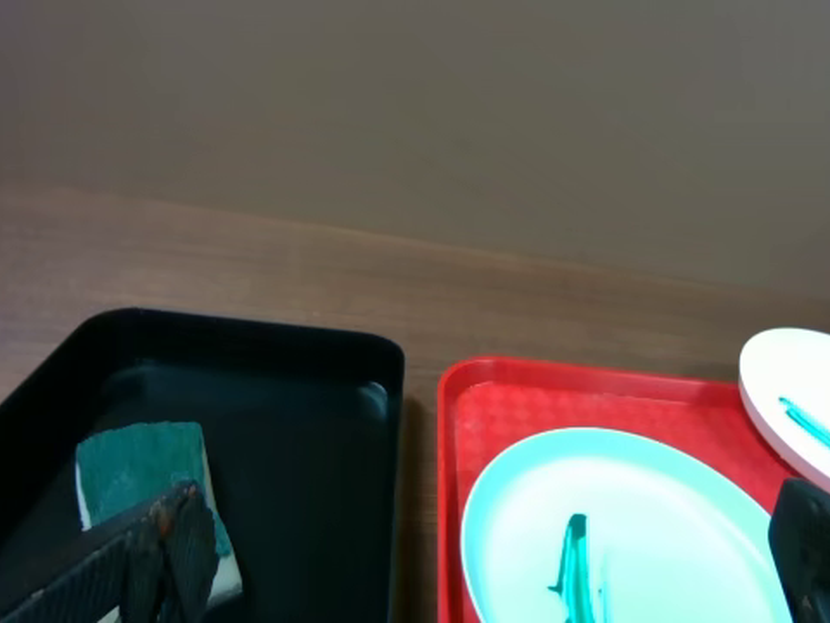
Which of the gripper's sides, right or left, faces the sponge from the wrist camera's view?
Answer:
left
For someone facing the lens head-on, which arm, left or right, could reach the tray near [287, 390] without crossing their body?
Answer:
right
